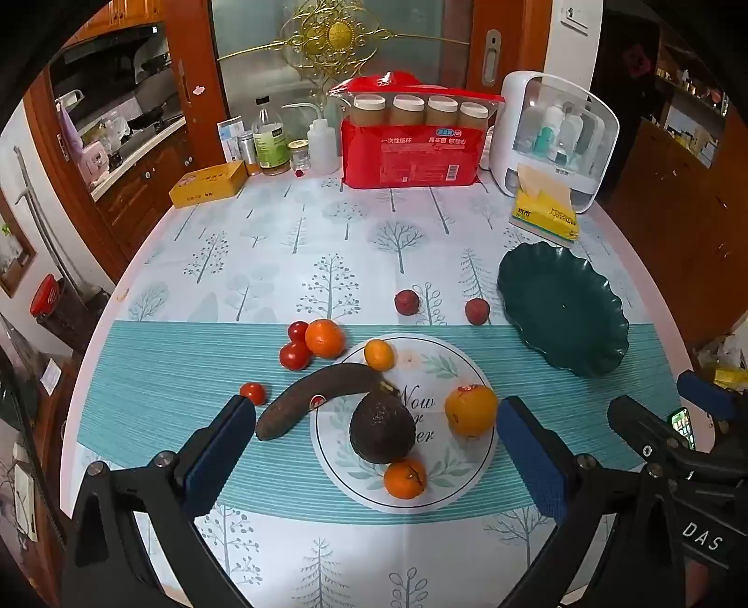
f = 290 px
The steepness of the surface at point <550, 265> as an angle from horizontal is 18°.
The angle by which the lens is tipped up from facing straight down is 37°.
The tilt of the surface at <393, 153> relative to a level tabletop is 83°.
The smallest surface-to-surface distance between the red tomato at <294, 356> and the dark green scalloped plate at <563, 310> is 238 mm.
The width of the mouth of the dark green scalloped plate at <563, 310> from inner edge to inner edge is 218 mm.
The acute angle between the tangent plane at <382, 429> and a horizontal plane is 5°.
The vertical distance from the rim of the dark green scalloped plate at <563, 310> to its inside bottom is 18 mm.
